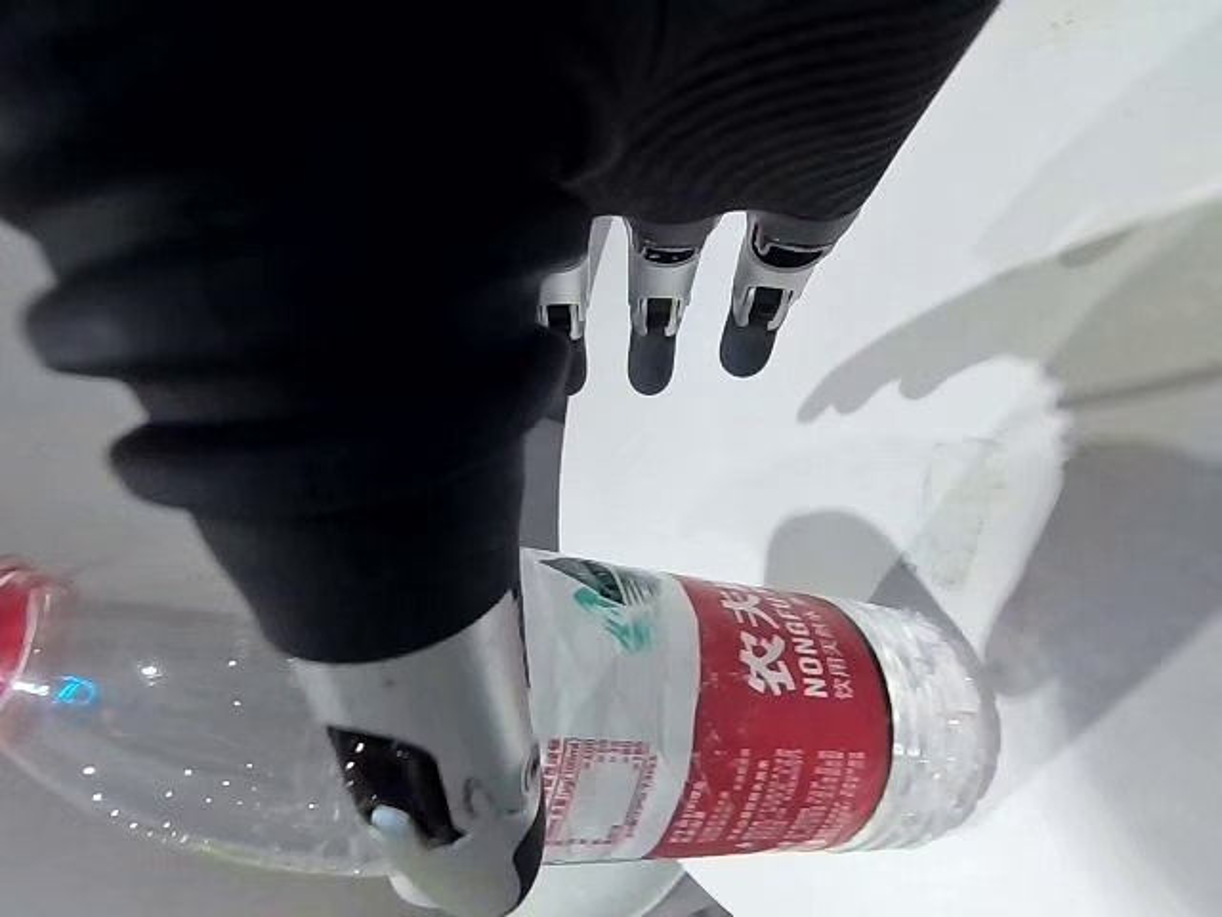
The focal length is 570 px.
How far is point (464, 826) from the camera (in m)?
0.065
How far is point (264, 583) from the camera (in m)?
0.053
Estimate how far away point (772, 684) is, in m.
0.111
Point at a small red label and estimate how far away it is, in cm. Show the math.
Pixel: (791, 744)
Endpoints: (765, 848), (795, 594)
Size in the image = sqrt((795 - 765)^2 + (848 - 594)^2) = 256 px
Physical size: about 5.1 cm
Distance from the camera = focal length * physical size / size in the image = 570 * 5.1 / 256 = 11.4 cm
